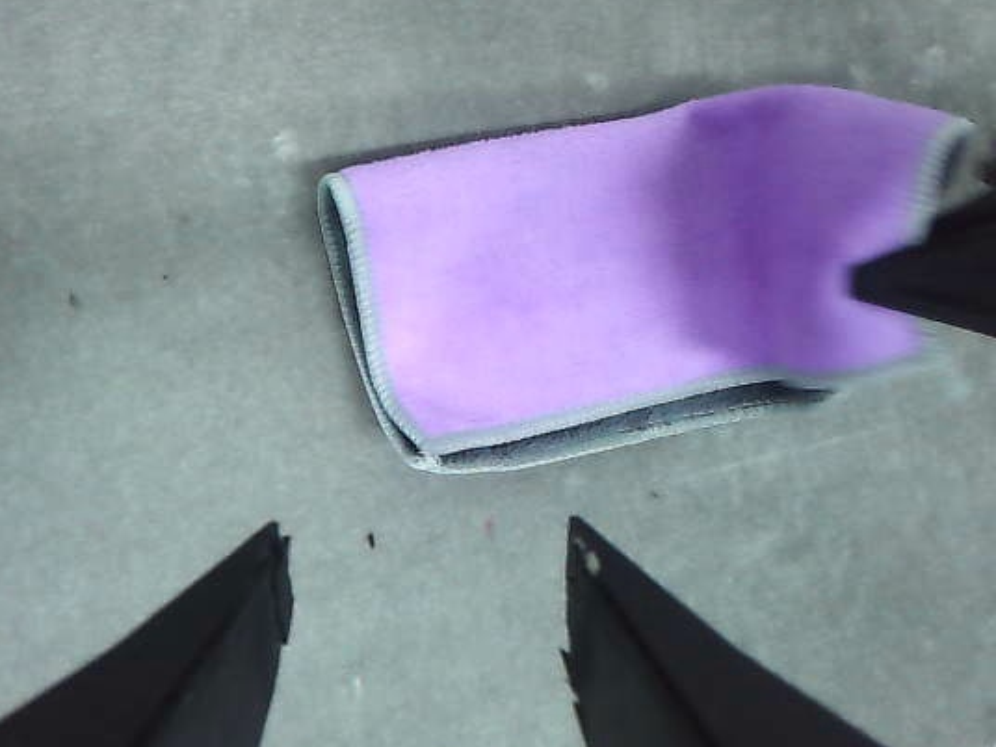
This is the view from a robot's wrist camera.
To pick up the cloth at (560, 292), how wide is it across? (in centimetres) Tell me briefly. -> My estimate is 12.0 centimeters.
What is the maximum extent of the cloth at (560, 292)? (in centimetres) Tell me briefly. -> About 18.1 centimeters.
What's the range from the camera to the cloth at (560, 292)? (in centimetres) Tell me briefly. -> Looks like 30.8 centimeters.
